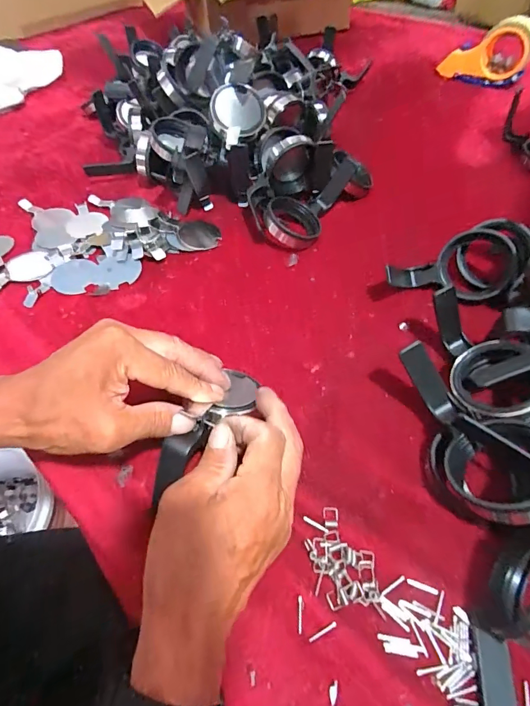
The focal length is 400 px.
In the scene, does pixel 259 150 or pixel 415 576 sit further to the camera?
pixel 259 150

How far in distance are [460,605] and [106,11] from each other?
1581 millimetres

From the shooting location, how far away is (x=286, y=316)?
43.6 cm

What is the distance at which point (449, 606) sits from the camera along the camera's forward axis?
279 mm

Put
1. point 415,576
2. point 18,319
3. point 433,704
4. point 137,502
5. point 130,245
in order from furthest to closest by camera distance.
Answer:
point 130,245, point 18,319, point 137,502, point 415,576, point 433,704

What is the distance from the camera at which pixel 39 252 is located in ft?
1.617

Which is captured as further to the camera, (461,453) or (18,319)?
(18,319)

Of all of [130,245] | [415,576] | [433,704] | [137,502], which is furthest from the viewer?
[130,245]

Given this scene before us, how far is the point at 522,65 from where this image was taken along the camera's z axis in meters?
0.745

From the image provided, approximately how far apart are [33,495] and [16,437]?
0.862 metres

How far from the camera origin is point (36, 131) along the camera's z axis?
2.355 ft

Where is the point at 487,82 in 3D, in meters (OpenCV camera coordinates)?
(0.436, -0.532, 0.772)

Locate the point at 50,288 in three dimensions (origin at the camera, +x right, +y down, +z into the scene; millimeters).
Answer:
(-254, -77, 458)

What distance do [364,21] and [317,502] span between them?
122.1 centimetres

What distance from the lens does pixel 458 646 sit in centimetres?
26.7

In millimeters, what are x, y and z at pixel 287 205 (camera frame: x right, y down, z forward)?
(29, -189, 500)

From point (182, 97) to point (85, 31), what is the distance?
0.853 metres

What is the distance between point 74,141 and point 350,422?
0.688 metres

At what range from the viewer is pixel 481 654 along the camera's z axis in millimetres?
264

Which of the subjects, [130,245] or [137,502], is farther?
[130,245]

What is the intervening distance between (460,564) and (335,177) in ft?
1.438

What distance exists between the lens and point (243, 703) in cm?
24.9

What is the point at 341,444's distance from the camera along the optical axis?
34.4 cm
